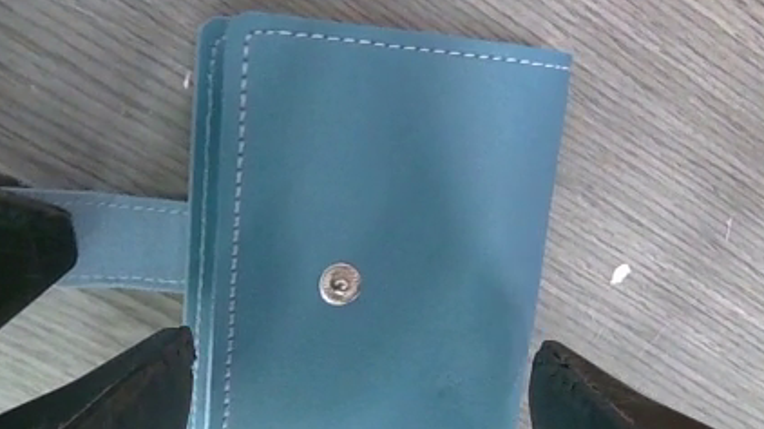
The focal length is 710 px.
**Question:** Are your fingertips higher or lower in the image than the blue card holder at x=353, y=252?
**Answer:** Lower.

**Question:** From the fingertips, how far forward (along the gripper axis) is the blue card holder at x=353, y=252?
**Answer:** About 1.4 cm.

